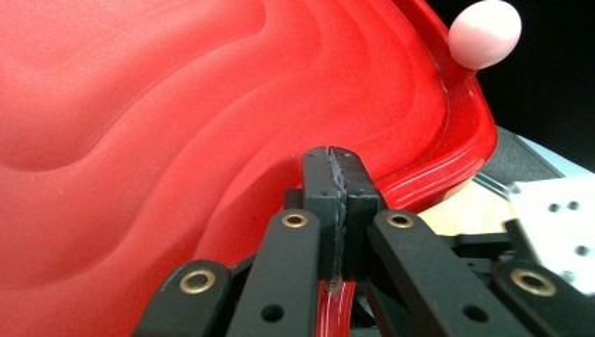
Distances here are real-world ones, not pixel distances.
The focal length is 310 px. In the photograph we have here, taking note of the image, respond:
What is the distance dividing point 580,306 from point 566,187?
0.112 metres

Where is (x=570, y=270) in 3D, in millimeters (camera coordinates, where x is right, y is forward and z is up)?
(103, 115, -38)

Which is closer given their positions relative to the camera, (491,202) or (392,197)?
(392,197)

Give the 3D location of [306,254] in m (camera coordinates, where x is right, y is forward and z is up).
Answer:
(0.002, 0.061, -0.017)

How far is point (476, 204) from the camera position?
1.644 ft

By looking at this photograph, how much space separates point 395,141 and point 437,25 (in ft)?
0.248

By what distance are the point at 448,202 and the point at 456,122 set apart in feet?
1.271

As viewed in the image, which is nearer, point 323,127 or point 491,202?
point 323,127

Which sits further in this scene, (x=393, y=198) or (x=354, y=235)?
(x=393, y=198)

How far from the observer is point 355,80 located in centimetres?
15.2

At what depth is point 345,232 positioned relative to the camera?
0.081m

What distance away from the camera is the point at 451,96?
166 millimetres

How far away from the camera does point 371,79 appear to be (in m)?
0.156

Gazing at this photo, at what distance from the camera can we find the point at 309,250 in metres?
0.062

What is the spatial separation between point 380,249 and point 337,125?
0.267ft

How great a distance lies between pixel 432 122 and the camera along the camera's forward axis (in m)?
0.157

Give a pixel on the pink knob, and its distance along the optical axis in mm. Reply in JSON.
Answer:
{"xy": [486, 34], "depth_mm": 142}

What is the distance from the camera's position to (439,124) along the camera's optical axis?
6.21 inches
